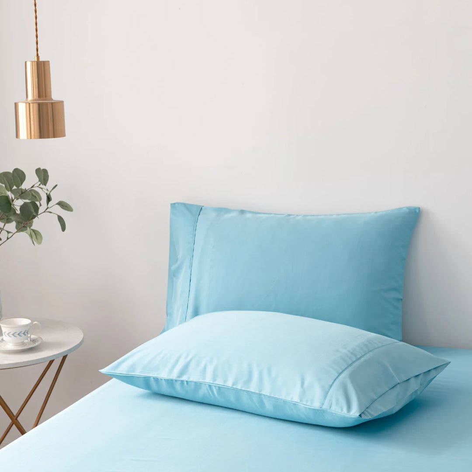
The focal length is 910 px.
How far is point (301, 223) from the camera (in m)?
2.66
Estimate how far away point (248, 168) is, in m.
2.88
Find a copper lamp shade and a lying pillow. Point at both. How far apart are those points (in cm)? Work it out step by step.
Copper lamp shade: pixel (39, 105), depth ~ 226.7 cm
Lying pillow: pixel (282, 368), depth ~ 210.1 cm
Difference across the image ~ 86.8 cm
Depth difference = 226.7 - 210.1 = 16.6 cm
Straight-line distance = sqrt(difference across the image**2 + depth difference**2) = sqrt(86.8**2 + 16.6**2) = 88.4 cm
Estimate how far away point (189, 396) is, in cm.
220.9
